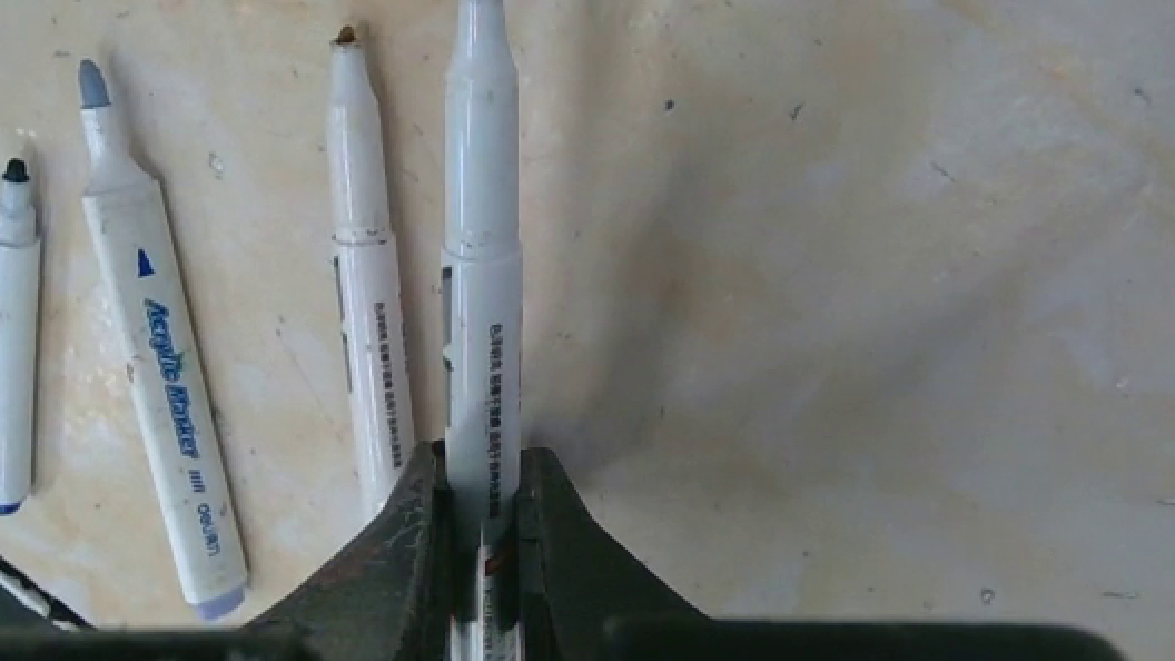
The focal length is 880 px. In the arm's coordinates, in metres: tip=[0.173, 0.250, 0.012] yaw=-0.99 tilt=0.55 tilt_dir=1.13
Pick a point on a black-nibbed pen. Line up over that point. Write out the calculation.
Black-nibbed pen: at (10, 363)
Going straight down, the gripper lands at: (505, 445)
Offset right in the image ~ -0.104 m
Offset up in the image ~ 0.002 m
Image right, in the arm's axes = (cos(yaw), sin(yaw)) = (cos(-0.99), sin(-0.99)) = (0.549, -0.836)
Image up, in the arm's axes = (-sin(yaw), cos(yaw)) = (0.836, 0.549)
Move = offset right * image right + offset up * image up = -0.104 * (0.549, -0.836) + 0.002 * (0.836, 0.549) = (-0.055, 0.088) m
Goal = tip + move = (0.173, 0.250) + (-0.055, 0.088) = (0.118, 0.338) m
Distance to move = sqrt((-0.055)**2 + 0.088**2) = 0.104 m
Lined up before moving (within 0.02 m)? 0.104 >= 0.02, so no
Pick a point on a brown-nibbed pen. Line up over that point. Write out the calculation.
Brown-nibbed pen: at (357, 274)
Going straight down, the gripper lands at: (505, 445)
Offset right in the image ~ -0.021 m
Offset up in the image ~ 0.032 m
Image right, in the arm's axes = (cos(yaw), sin(yaw)) = (cos(-0.99), sin(-0.99)) = (0.549, -0.836)
Image up, in the arm's axes = (-sin(yaw), cos(yaw)) = (0.836, 0.549)
Move = offset right * image right + offset up * image up = -0.021 * (0.549, -0.836) + 0.032 * (0.836, 0.549) = (0.015, 0.035) m
Goal = tip + move = (0.173, 0.250) + (0.015, 0.035) = (0.188, 0.285) m
Distance to move = sqrt(0.015**2 + 0.035**2) = 0.038 m
Lined up before moving (within 0.02 m)? 0.038 >= 0.02, so no
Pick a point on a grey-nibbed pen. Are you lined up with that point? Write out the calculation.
Grey-nibbed pen: at (163, 397)
Going straight down, the gripper lands at: (505, 445)
Offset right in the image ~ -0.064 m
Offset up in the image ~ 0.003 m
Image right, in the arm's axes = (cos(yaw), sin(yaw)) = (cos(-0.99), sin(-0.99)) = (0.549, -0.836)
Image up, in the arm's axes = (-sin(yaw), cos(yaw)) = (0.836, 0.549)
Move = offset right * image right + offset up * image up = -0.064 * (0.549, -0.836) + 0.003 * (0.836, 0.549) = (-0.033, 0.055) m
Goal = tip + move = (0.173, 0.250) + (-0.033, 0.055) = (0.140, 0.305) m
Distance to move = sqrt((-0.033)**2 + 0.055**2) = 0.064 m
Lined up (within 0.02 m)? 0.064 >= 0.02, so no
